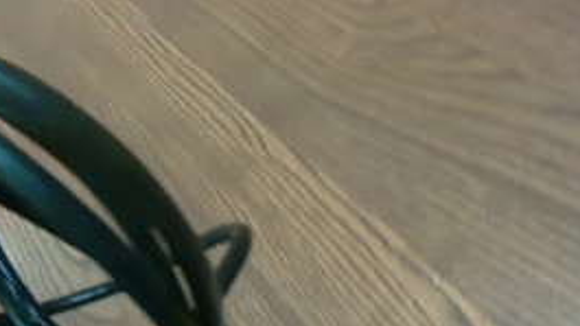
Prompt: How far into the scene is the surface at (x=379, y=31), counting from the camera?
Response: Approximately 514 millimetres.

Prompt: How much more distant than the surface at (x=421, y=84) is the surface at (x=254, y=14)?
Response: Close to 115 millimetres.

Prompt: How far away from the viewer does the surface at (x=77, y=311) sit?
Response: That's 490 millimetres.

Prompt: Give me the depth of the surface at (x=414, y=86).
Response: 472 millimetres or so.

Prompt: I want to know how far the surface at (x=524, y=9) is from the camera.
Response: I'd estimate 469 millimetres.

Prompt: Tell me the distance from the viewpoint to the surface at (x=423, y=127).
Response: I'd estimate 451 millimetres.

